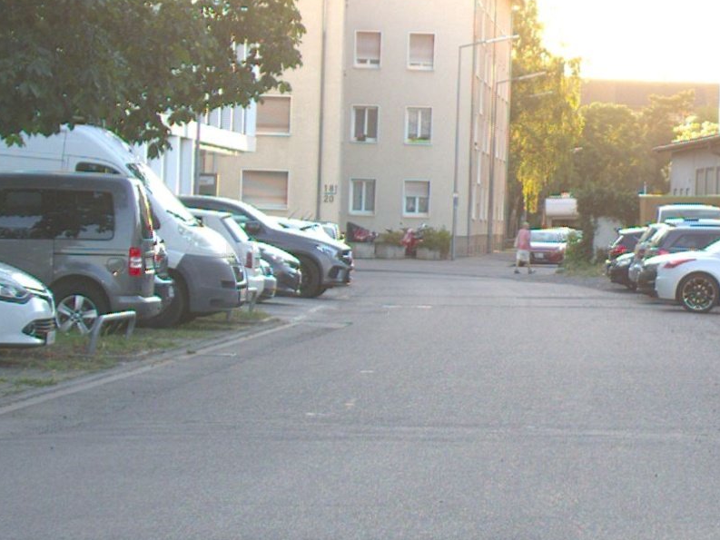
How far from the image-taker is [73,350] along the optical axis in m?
29.7

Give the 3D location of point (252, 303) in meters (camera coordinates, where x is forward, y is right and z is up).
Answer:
(40.61, -1.40, -0.44)

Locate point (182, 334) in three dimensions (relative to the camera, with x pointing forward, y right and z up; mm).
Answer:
(34074, -1945, -698)

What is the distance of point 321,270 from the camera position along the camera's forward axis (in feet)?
168

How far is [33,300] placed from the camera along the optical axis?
28263 mm

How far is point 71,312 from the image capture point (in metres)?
28.7

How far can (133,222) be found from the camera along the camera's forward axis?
33304mm

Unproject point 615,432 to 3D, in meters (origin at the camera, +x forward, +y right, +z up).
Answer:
(20.23, 1.66, -1.05)

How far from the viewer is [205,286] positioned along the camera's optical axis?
38.1m

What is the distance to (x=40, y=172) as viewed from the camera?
1315 inches

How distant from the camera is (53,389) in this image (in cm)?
2462

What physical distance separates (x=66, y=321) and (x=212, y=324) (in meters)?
8.01

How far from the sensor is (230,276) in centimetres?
3814
